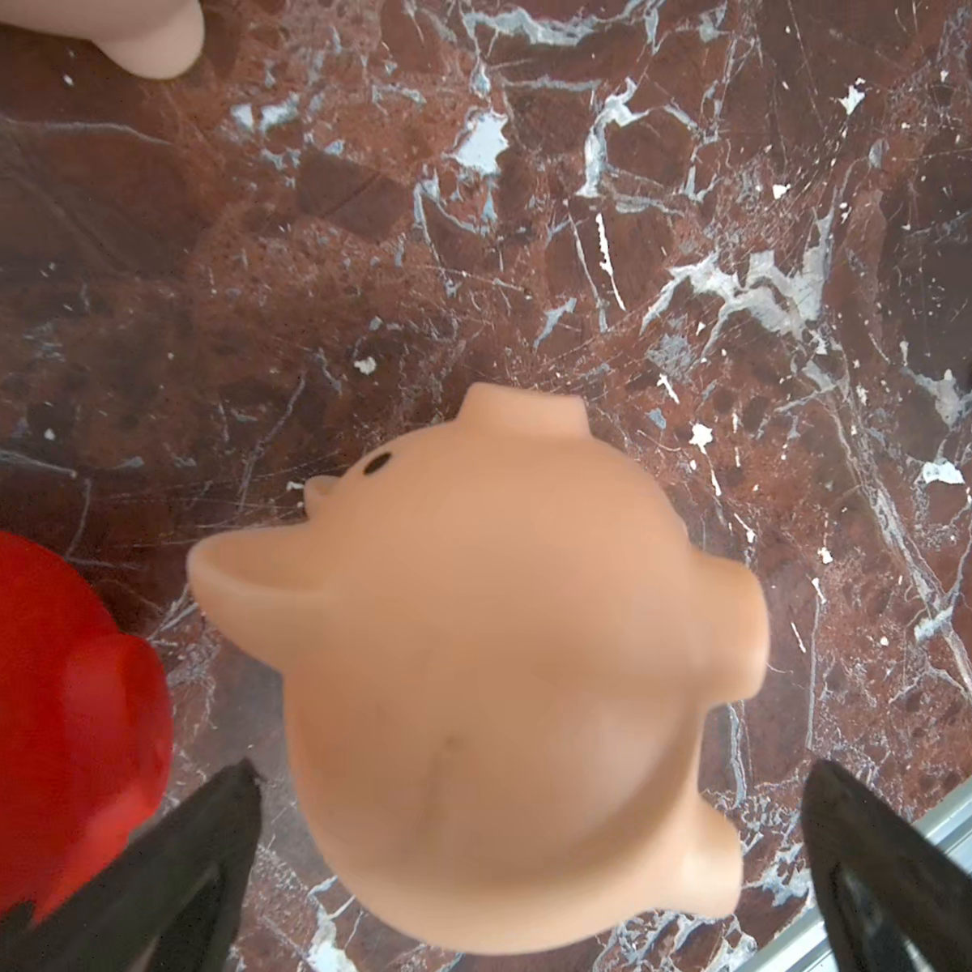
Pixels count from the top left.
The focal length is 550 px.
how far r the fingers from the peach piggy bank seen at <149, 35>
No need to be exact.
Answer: 19 cm
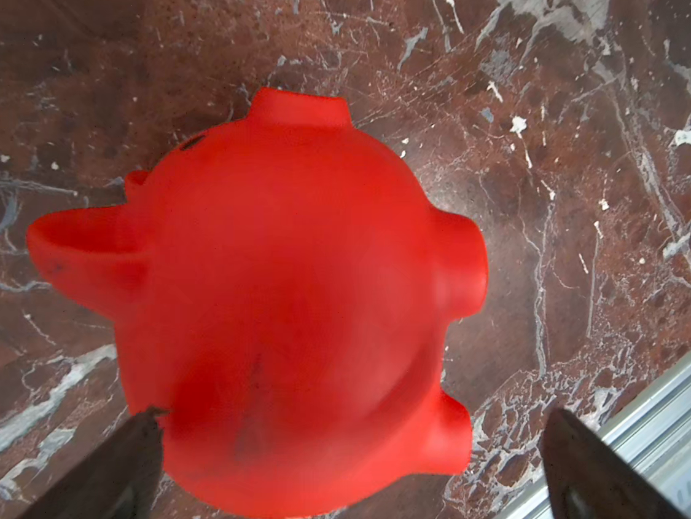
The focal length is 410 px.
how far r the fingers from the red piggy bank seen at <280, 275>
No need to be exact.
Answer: 4 cm
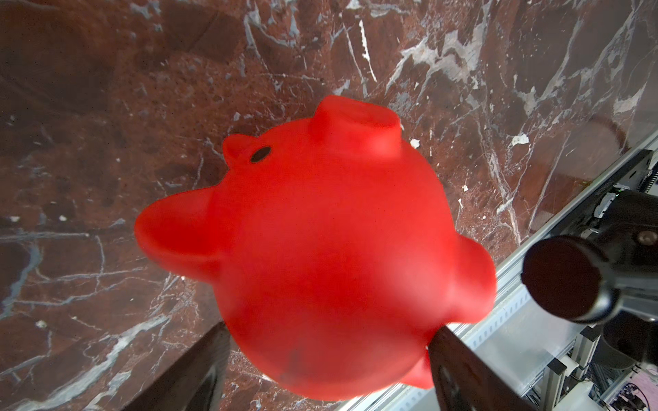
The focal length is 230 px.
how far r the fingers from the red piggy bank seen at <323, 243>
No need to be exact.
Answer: 5 cm
